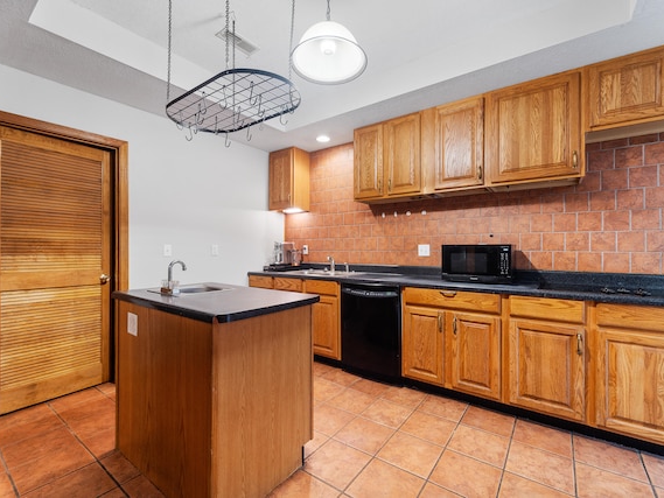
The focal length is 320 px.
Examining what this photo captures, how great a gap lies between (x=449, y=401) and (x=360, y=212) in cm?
206

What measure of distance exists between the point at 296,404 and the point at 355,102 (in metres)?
2.46

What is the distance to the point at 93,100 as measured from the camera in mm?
2686

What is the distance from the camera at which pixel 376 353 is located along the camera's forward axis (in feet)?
9.15

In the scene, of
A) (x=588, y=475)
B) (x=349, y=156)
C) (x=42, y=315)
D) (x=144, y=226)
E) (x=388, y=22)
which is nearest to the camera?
(x=588, y=475)

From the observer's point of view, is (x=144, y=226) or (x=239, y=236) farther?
(x=239, y=236)

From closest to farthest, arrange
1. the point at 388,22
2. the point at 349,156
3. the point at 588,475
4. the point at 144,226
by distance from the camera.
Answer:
the point at 588,475
the point at 388,22
the point at 144,226
the point at 349,156

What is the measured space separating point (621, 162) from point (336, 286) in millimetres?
2393

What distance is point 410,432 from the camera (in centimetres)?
202

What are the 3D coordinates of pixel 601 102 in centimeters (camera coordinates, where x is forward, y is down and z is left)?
(204, -97, -177)

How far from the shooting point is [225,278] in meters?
3.66

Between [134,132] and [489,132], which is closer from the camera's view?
[489,132]

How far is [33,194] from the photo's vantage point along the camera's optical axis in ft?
8.06

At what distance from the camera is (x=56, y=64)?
2267 millimetres

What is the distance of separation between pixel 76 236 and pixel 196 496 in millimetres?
2272

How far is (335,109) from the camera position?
3009 mm

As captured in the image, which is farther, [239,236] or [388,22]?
[239,236]

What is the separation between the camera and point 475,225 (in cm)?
284

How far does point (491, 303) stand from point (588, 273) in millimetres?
795

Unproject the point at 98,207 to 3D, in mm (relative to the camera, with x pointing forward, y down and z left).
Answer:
(2780, -355, 1953)

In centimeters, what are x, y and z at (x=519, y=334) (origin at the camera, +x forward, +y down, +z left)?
(212, 57, -127)

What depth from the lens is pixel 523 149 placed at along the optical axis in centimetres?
231

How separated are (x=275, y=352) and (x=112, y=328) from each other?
210 cm
